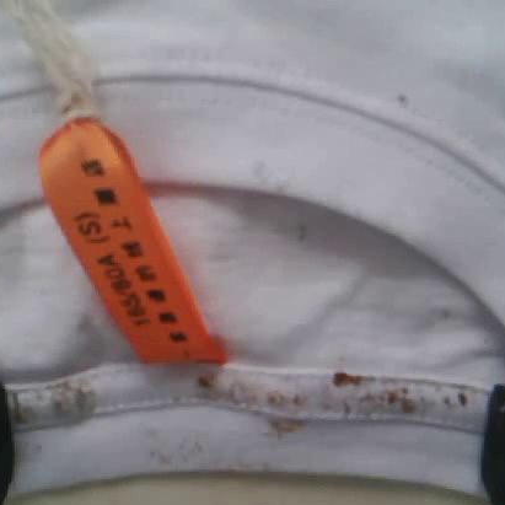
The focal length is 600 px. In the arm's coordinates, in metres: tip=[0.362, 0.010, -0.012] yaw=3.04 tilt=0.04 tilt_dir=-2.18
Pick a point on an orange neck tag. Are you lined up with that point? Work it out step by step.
Orange neck tag: pixel (132, 263)
Where the gripper would land: (254, 428)
Error right in the image ≈ -0.019 m
Error up in the image ≈ 0.039 m
Image right, in the arm's axes = (cos(yaw), sin(yaw)) = (cos(3.04), sin(3.04)) = (-0.995, 0.101)
Image up, in the arm's axes = (-sin(yaw), cos(yaw)) = (-0.101, -0.995)
Move = error right × image right + error up × image up = -0.019 × (-0.995, 0.101) + 0.039 × (-0.101, -0.995) = (0.015, -0.041) m
New position = tip + move = (0.362, 0.010) + (0.015, -0.041) = (0.377, -0.031) m
Length of the move = √(0.015² + (-0.041)²) = 0.044 m
Lined up (within 0.02 m)? 0.044 ≥ 0.02, so no
